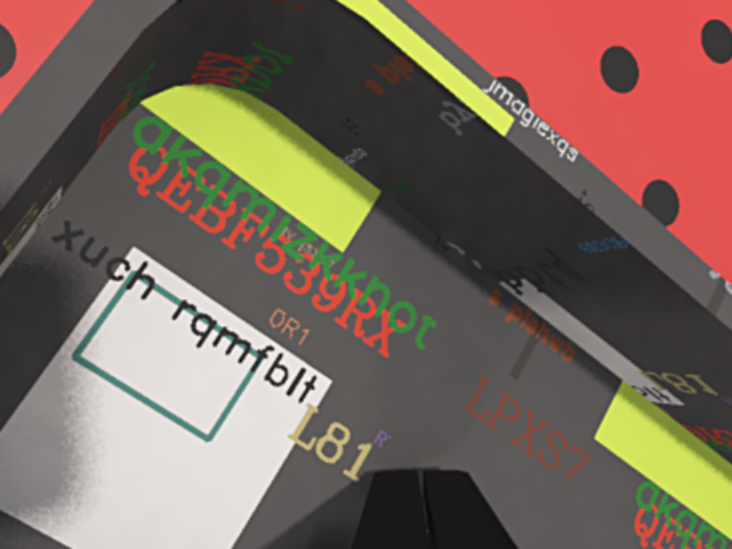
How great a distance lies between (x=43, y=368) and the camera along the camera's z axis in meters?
0.106

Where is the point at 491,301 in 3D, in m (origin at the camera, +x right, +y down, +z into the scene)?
(0.022, 0.005, 0.134)

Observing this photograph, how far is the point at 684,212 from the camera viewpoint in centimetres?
15.6

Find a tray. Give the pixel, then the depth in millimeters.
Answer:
(310, 349), 121 millimeters

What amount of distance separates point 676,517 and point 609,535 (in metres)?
0.016

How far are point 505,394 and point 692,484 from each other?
46 millimetres

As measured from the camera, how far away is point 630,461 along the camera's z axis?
143mm

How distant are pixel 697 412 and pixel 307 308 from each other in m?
0.073

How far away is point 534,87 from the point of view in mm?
145

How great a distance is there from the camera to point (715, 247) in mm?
159

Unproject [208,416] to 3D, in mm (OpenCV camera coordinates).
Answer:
(-24, 21, 114)

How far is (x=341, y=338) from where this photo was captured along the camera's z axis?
0.123 m

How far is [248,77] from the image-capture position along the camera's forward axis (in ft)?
0.373

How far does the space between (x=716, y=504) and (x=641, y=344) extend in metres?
0.048

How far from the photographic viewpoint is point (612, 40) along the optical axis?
152 millimetres
